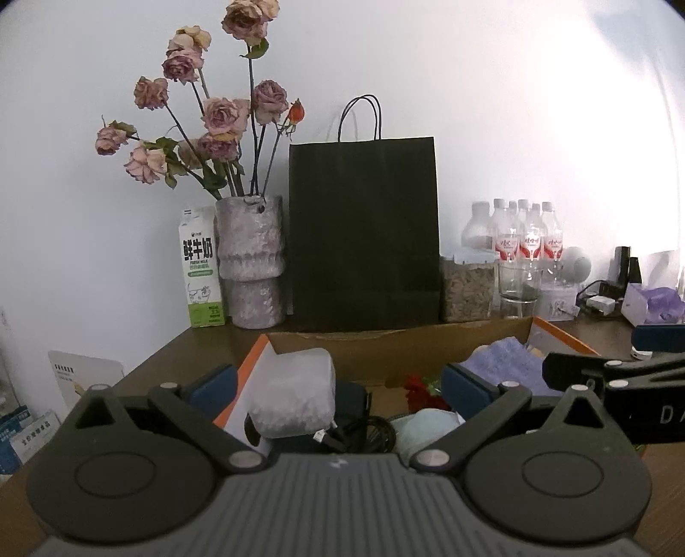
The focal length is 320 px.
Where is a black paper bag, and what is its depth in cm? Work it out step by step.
Pixel: (364, 231)
Edge pixels: (290, 219), (437, 213)
Apparent size = √((437 - 290)² + (219 - 213)²) = 147 px
Physical size ≈ 24.9 cm
Depth = focal length · physical size / apparent size = 320 · 24.9 / 147 = 54.2 cm
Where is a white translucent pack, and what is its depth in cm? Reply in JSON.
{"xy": [295, 392], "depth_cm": 24.5}
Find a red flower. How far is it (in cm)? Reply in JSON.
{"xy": [421, 387], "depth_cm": 27.8}
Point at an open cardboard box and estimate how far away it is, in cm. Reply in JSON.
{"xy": [385, 347], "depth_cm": 35.1}
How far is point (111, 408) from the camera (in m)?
0.07
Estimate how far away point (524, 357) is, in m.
0.26
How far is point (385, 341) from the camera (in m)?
0.35
